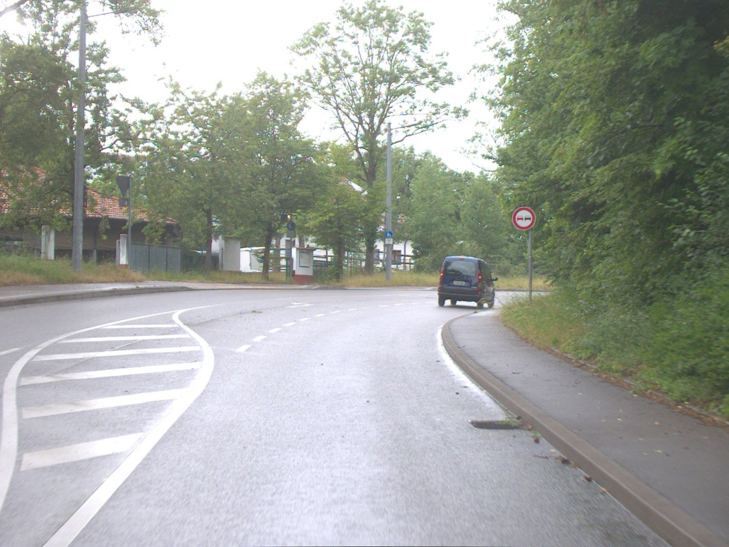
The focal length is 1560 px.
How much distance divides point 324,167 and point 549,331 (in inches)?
1718

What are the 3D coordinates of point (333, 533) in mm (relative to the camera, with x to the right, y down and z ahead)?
(-168, 1398, 8457)

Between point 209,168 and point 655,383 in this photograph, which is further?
point 209,168

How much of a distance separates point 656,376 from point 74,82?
101ft

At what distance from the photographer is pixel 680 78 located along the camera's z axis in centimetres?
1665

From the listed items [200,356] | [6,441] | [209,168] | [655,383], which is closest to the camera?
[6,441]

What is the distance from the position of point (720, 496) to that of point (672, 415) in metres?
4.75

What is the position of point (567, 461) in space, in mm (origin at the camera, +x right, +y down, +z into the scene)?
(1498, 1384, 11547)

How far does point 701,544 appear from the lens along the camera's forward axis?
7.83 metres

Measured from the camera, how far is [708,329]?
14664mm

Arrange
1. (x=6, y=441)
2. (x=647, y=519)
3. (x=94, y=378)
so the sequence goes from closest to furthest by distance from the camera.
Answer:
(x=647, y=519) → (x=6, y=441) → (x=94, y=378)

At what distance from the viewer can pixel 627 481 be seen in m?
9.96

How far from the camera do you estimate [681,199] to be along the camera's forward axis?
19.0m

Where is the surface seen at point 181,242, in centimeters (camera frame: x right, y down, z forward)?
(-849, -140, 7233)

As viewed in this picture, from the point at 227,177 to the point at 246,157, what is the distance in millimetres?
2207

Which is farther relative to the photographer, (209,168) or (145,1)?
(209,168)

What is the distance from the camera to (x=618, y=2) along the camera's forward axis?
1808 centimetres

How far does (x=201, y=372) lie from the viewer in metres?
18.7

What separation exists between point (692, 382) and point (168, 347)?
9.93 metres

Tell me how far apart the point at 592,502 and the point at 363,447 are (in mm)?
2831

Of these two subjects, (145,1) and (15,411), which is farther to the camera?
(145,1)

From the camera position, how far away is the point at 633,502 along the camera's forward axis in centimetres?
943

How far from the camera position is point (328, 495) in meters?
9.79
